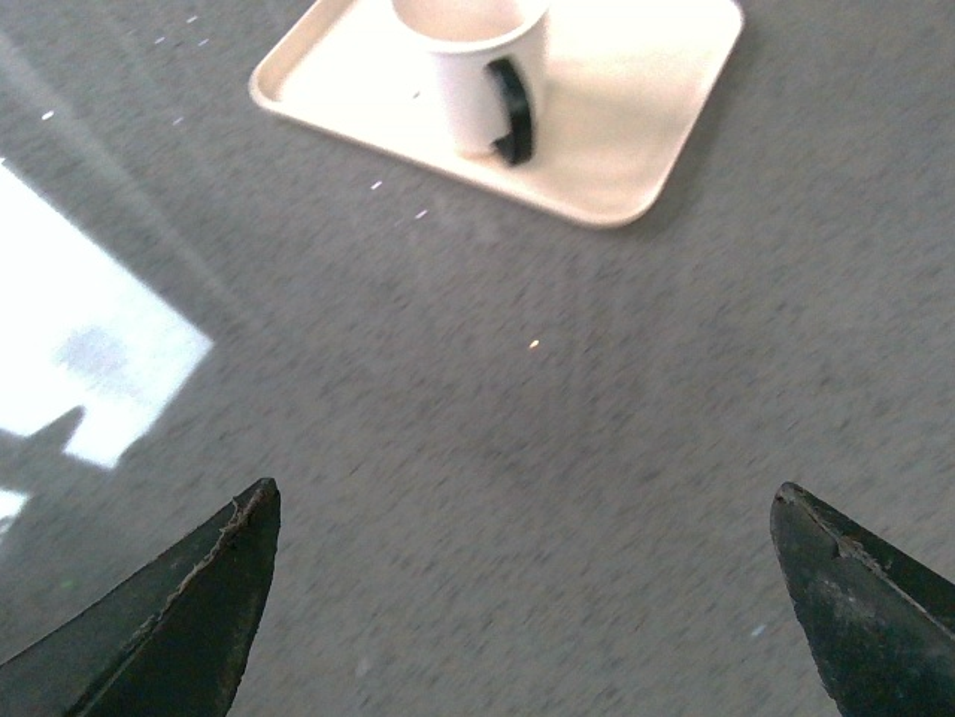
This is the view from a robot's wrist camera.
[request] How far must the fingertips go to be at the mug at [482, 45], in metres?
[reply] approx. 0.278 metres
